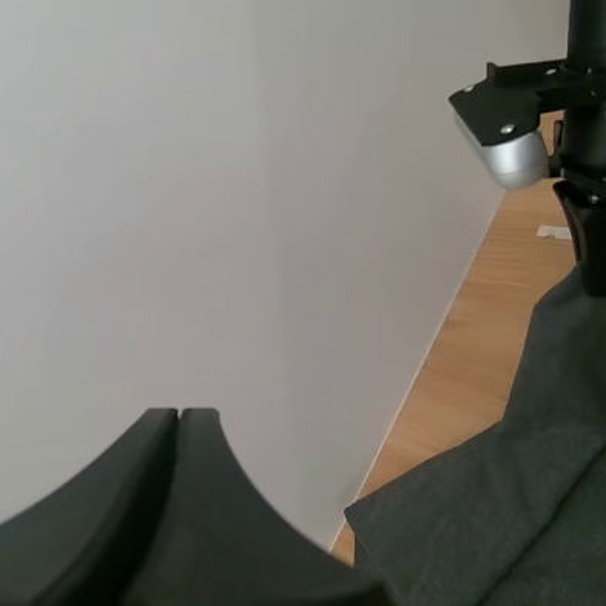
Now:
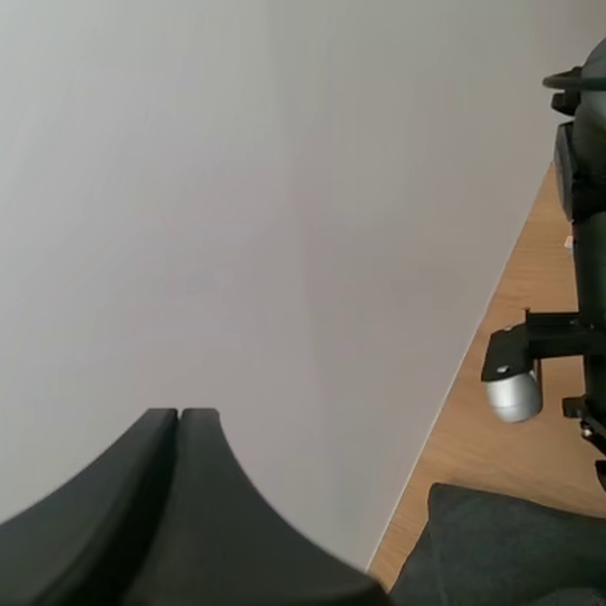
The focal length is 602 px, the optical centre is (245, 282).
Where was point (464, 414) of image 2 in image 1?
[430, 401]
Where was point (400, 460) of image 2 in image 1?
[364, 447]
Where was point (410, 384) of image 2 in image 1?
[378, 370]
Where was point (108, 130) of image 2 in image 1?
[76, 87]
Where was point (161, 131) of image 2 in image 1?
[133, 92]
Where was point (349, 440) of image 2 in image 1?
[314, 425]
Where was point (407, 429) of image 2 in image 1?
[373, 416]
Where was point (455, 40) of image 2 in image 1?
[438, 20]
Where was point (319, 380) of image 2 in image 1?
[287, 363]
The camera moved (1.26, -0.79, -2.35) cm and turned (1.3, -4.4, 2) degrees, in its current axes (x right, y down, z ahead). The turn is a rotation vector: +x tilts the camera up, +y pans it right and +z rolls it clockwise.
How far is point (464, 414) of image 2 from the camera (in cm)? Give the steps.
Same point in image 1: (430, 401)
Lens distortion: small
Without the rotation = (430, 401) rotated by (-1.3, 4.4, -2) degrees = (487, 411)
Parallax in x = 487 - 464 = 23 px
Pixels from centre = 487 - 245 = 242 px
Depth = (focal length × move right - pixels from centre × move ahead) / parallax = (602 × 1.26 - 242 × (-2.35)) / 23 = (758.52 - (-568.7)) / 23 = 1327.22 / 23 = 57.7 cm
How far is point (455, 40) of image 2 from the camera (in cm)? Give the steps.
Same point in image 1: (438, 20)
Lens distortion: small
Without the rotation = (438, 20) rotated by (-1.3, 4.4, -2) degrees = (479, 22)
Parallax in x = 479 - 455 = 24 px
Pixels from centre = 479 - 245 = 234 px
Depth = (focal length × move right - pixels from centre × move ahead) / parallax = (602 × 1.26 - 234 × (-2.35)) / 24 = (758.52 - (-549.9)) / 24 = 1308.42 / 24 = 54.5 cm
